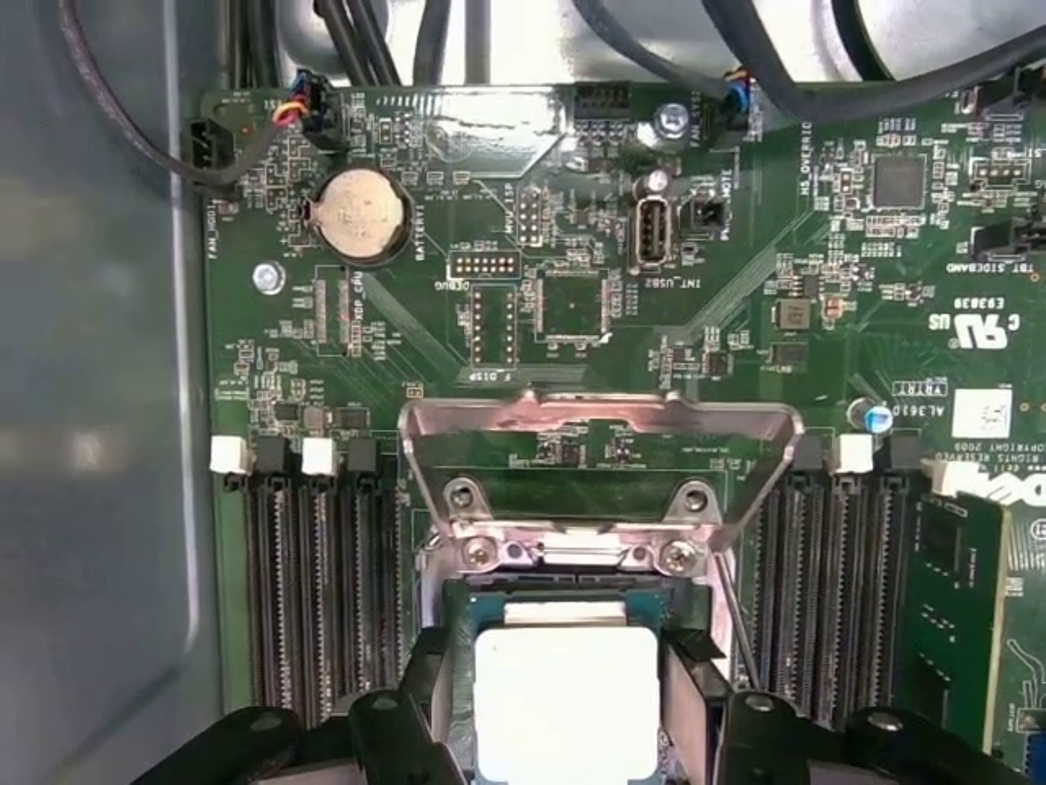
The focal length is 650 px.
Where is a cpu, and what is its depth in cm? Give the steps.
Location: (563, 702)
Edges: (474, 705), (659, 705)
Size in pixels = 659 - 474 = 185 px
True size ≈ 4.3 cm
Depth = focal length × true size / size in pixels = 650 × 4.3 / 185 = 15.1 cm
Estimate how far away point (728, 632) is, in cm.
15.8
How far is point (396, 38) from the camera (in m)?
0.165
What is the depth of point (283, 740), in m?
0.093
